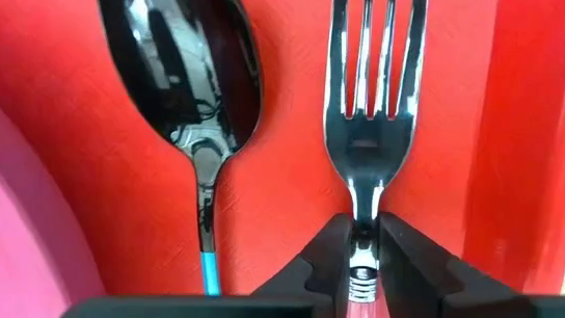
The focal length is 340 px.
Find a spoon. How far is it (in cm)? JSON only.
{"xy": [178, 30], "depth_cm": 8.1}
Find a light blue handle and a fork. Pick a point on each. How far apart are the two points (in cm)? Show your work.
Light blue handle: at (208, 256), depth ~ 11.6 cm
Fork: at (367, 139), depth ~ 9.8 cm
Gap across the image ~ 6.5 cm
Depth gap = 11.6 - 9.8 = 1.8 cm
Distance = sqrt(gap across the image**2 + depth gap**2) = sqrt(6.5**2 + 1.8**2) = 6.7 cm
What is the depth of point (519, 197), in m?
0.10
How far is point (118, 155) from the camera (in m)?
0.12
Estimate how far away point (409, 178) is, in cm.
11.1
